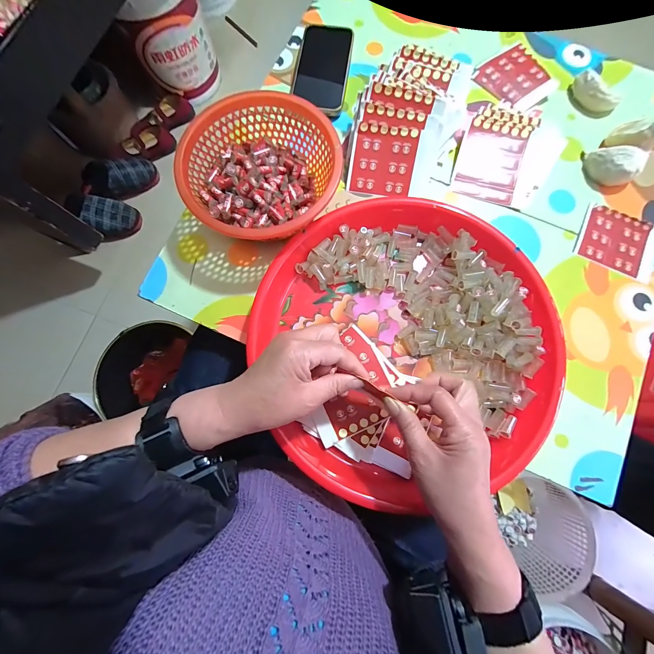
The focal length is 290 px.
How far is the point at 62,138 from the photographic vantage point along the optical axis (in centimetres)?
86.8

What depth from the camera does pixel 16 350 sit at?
0.848m

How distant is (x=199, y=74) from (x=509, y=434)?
1347 millimetres

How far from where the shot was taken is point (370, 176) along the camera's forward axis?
0.382 metres

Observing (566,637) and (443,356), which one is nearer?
(443,356)

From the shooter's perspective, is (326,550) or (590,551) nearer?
(326,550)

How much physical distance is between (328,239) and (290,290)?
7.6cm

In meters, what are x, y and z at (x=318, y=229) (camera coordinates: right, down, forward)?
(-0.010, -0.114, 0.343)

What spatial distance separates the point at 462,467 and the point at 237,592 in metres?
0.170

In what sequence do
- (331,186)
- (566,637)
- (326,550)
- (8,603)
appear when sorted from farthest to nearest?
1. (566,637)
2. (331,186)
3. (326,550)
4. (8,603)

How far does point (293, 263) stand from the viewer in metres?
0.344

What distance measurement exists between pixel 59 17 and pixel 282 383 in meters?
0.840

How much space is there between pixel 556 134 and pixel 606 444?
1.318 feet

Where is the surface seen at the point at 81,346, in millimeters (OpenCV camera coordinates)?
(-762, 61, 904)

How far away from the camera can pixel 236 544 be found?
7.95 inches

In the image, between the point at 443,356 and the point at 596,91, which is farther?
the point at 596,91

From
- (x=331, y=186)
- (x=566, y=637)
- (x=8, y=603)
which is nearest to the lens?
(x=8, y=603)

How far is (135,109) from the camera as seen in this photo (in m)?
1.025

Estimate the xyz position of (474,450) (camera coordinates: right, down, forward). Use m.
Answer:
(0.111, 0.093, 0.219)

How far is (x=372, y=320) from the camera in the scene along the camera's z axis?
1.144 ft

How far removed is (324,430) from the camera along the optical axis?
31.8 centimetres

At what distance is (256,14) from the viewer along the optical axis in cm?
133.7

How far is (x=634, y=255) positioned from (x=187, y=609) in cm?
57.5
